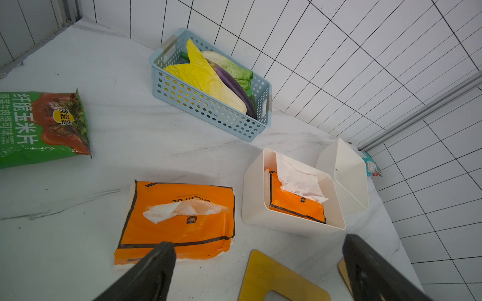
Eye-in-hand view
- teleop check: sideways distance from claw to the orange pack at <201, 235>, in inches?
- left 2.5 in
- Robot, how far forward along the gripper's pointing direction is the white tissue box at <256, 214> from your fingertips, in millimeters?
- roughly 166 mm
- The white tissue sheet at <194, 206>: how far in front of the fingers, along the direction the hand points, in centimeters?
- roughly 11.6 cm
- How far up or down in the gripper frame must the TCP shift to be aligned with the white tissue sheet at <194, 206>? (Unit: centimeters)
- down 8.3 cm
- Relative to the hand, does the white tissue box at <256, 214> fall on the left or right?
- right
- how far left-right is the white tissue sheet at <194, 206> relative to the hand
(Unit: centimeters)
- left 7.6 cm
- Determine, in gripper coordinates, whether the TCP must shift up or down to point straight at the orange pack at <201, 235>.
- down
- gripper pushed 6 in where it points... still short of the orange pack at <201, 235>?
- no
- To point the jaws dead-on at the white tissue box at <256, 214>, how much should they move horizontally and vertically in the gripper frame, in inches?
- right 0.6 in, down 5.9 in
